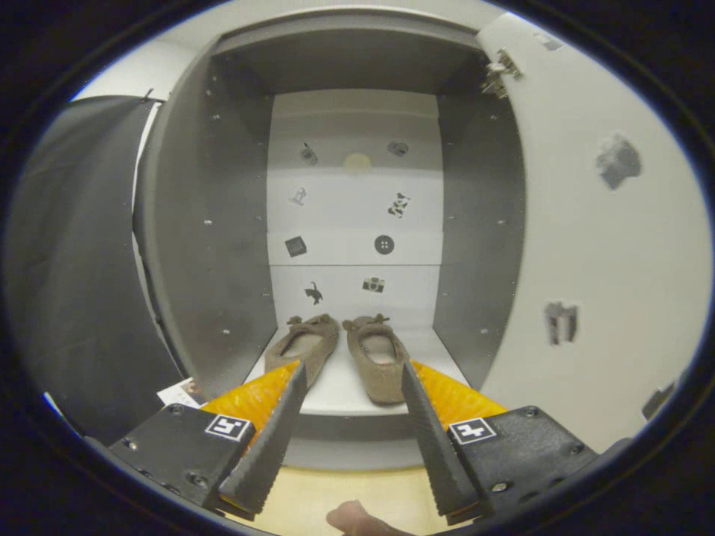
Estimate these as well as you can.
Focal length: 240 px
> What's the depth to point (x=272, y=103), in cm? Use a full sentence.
The camera sees point (x=272, y=103) at a depth of 39 centimeters.
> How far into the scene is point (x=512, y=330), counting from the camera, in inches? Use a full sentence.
The z-distance from the camera to point (x=512, y=330) is 9 inches.
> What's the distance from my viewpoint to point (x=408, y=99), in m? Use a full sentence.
The range from the camera to point (x=408, y=99) is 0.40 meters.
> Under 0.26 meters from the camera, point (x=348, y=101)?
No
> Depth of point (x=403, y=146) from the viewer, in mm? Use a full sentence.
Point (x=403, y=146) sits 433 millimeters from the camera.
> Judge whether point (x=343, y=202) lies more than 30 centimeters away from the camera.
Yes
